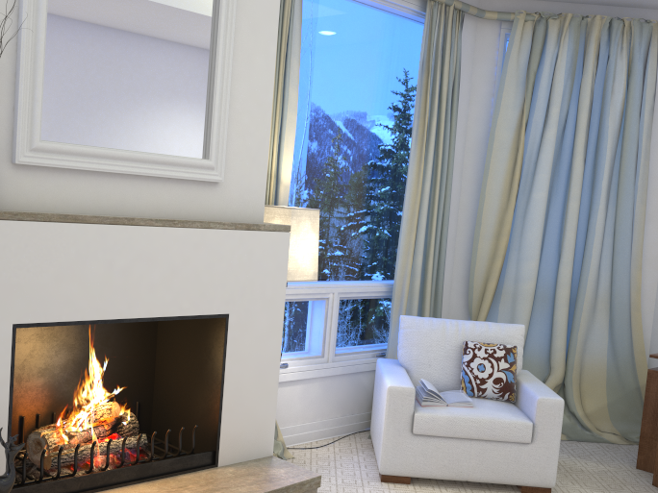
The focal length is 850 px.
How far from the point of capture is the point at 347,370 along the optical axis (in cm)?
451

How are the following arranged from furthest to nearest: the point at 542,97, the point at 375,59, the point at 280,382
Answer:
the point at 542,97 → the point at 375,59 → the point at 280,382

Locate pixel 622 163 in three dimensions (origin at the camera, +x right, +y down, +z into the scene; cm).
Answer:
(169, -47, 496)

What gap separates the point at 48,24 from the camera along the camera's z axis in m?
2.74

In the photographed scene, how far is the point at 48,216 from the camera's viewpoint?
270cm

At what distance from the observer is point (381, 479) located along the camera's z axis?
12.5 feet

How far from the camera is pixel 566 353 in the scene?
5.04 meters

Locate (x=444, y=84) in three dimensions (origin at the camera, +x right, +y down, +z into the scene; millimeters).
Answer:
(638, -895, 4750)

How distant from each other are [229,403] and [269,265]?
0.57m

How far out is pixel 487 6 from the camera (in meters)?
5.04

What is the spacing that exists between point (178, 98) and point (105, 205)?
487 millimetres

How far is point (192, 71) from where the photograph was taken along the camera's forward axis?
3.16 m

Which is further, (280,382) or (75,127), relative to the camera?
(280,382)

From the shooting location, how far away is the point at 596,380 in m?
5.04

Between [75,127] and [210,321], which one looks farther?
[210,321]

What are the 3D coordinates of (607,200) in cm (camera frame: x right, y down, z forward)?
(161, -27, 498)

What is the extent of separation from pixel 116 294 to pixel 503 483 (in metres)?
1.99

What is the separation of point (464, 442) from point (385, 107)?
1.87 meters

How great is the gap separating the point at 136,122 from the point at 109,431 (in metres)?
1.18

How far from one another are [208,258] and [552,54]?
2737mm

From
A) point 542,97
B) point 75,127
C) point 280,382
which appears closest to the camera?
point 75,127

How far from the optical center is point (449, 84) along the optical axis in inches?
189
